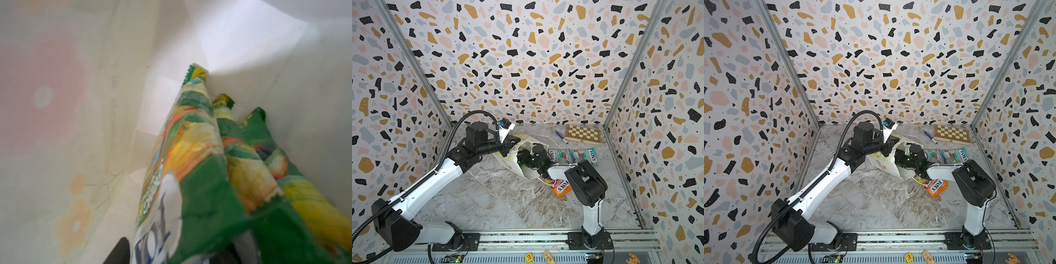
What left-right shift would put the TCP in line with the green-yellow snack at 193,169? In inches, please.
right by 0.4
